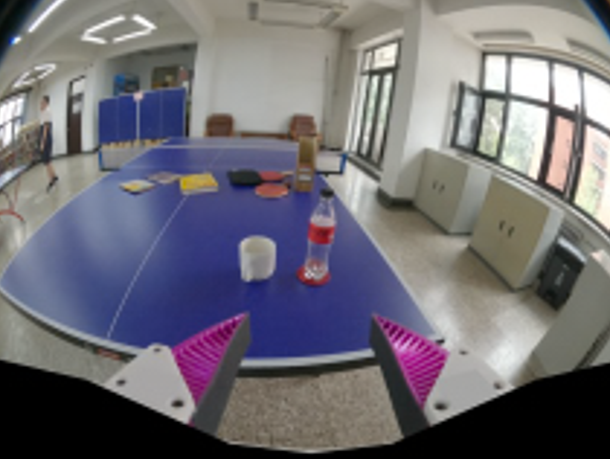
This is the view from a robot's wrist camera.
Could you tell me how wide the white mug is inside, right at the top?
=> around 8 centimetres
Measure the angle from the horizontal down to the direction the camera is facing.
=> around 27°
